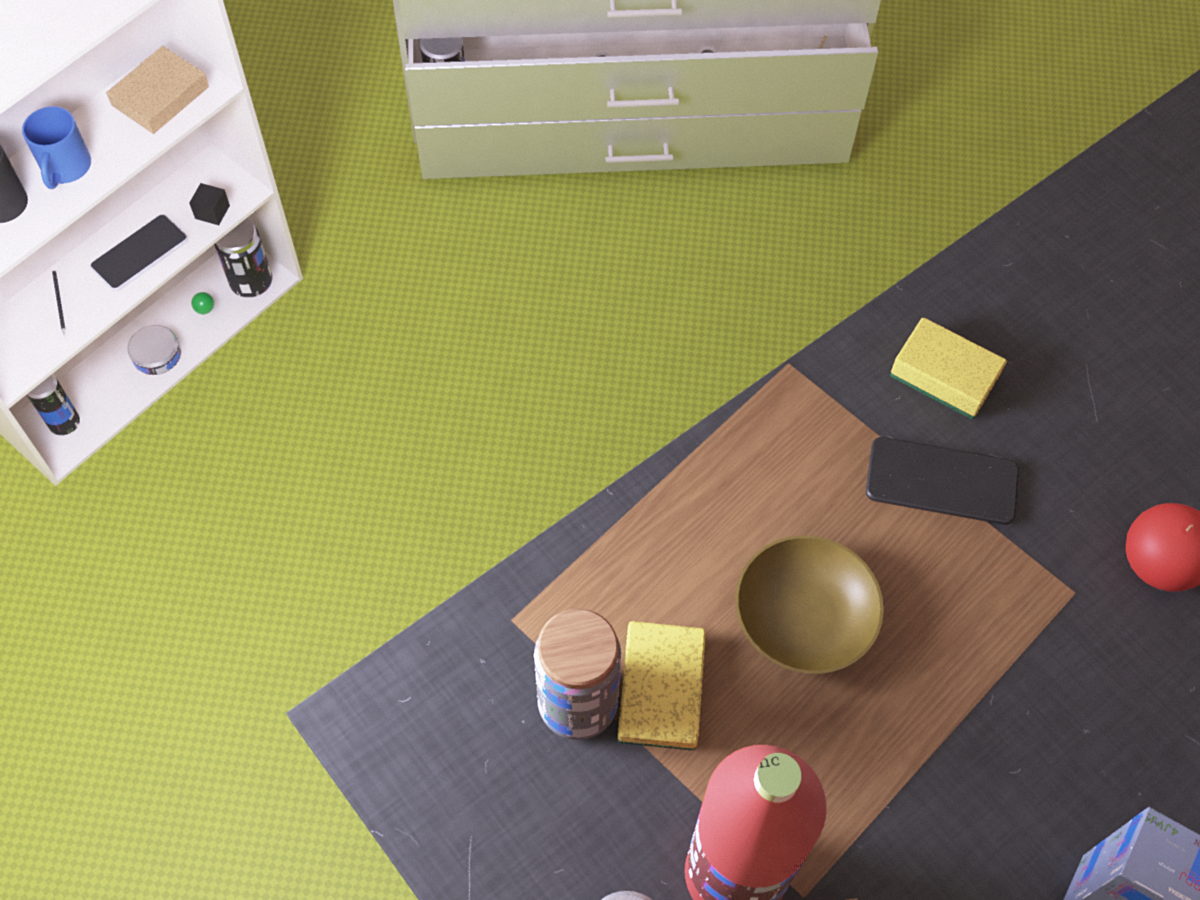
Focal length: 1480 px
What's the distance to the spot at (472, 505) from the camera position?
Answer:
2.44m
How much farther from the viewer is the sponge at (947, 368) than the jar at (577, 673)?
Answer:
0.28m
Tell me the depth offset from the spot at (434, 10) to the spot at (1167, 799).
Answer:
-1.10m
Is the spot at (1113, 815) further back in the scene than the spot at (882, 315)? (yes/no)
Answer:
No
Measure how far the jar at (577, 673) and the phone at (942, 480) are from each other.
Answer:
0.46m
